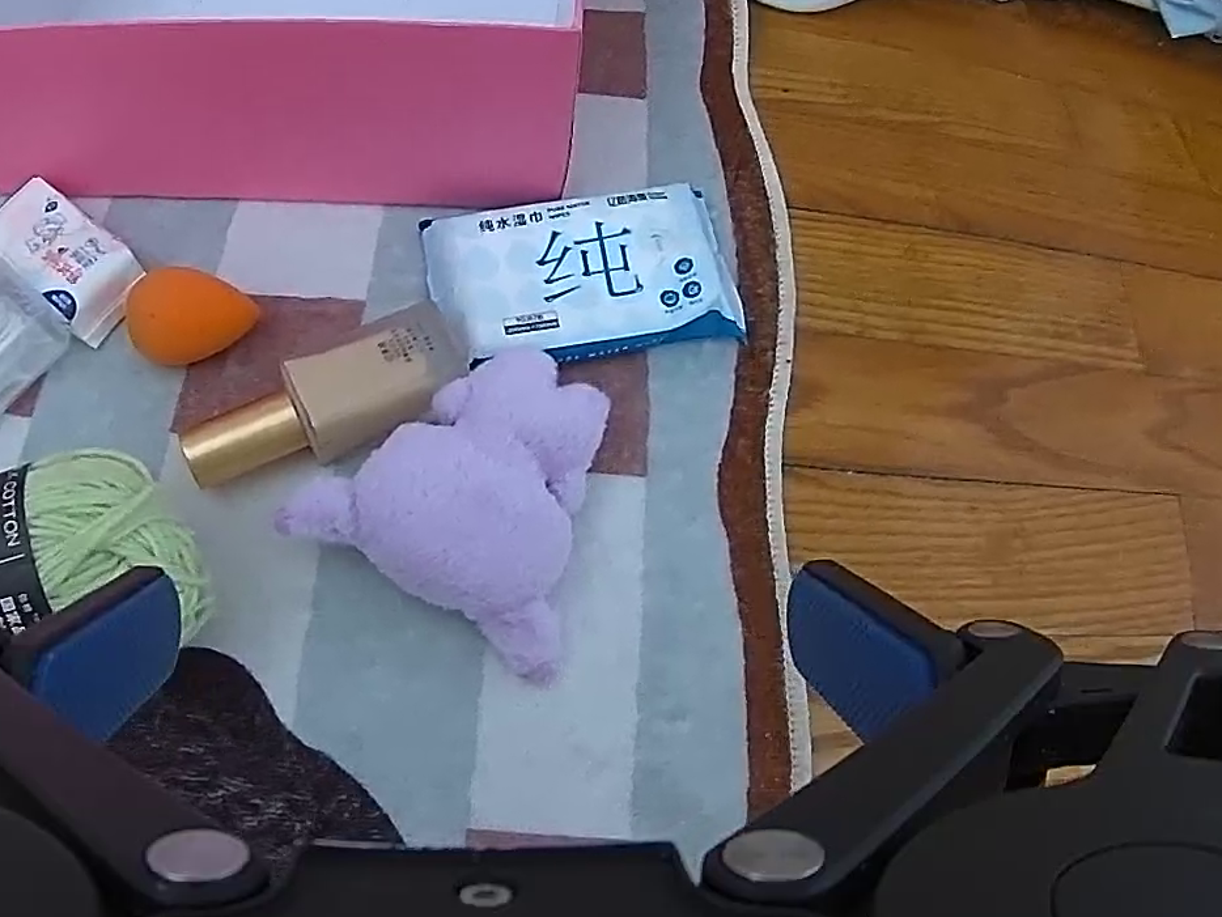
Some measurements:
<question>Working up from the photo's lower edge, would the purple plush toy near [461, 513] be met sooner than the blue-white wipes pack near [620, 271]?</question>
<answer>Yes.</answer>
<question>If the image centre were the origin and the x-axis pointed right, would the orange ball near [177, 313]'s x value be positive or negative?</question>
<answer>Negative.</answer>
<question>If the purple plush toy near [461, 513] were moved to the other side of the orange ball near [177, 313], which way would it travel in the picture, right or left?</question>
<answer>Left.</answer>
